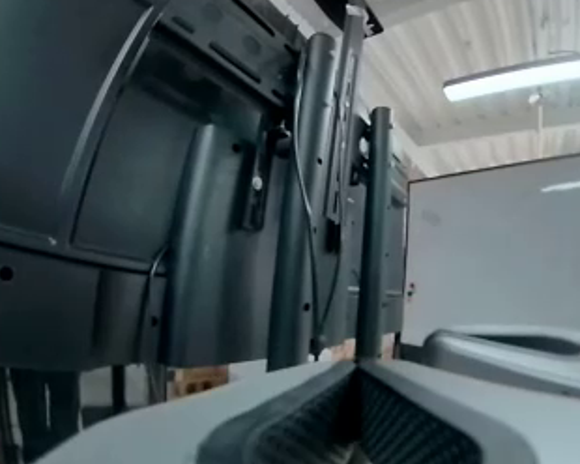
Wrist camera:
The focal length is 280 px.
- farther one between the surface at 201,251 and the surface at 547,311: The surface at 547,311.
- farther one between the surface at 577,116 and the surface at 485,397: The surface at 577,116.
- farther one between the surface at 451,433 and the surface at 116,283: The surface at 116,283.
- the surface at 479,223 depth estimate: 108.1cm.
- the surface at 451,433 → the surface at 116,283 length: 30.4cm.
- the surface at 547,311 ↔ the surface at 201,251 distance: 120.3cm.
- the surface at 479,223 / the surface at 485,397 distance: 128.8cm.
